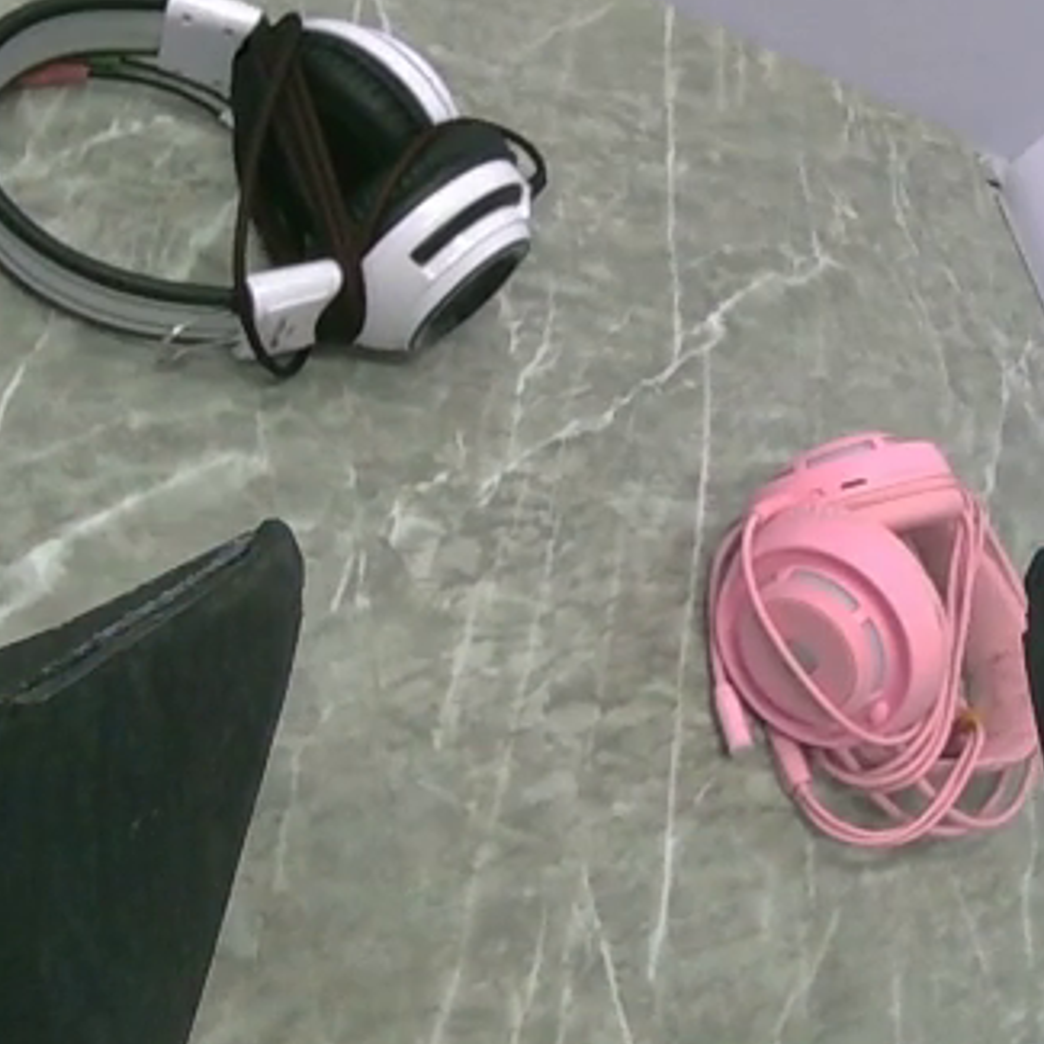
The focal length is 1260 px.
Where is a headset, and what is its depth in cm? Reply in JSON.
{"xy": [383, 200], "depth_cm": 47.1}
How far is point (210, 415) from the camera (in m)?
0.476
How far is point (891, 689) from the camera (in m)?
0.522
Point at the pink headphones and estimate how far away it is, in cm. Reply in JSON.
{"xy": [868, 605], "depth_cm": 51.5}
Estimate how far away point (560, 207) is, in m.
0.672
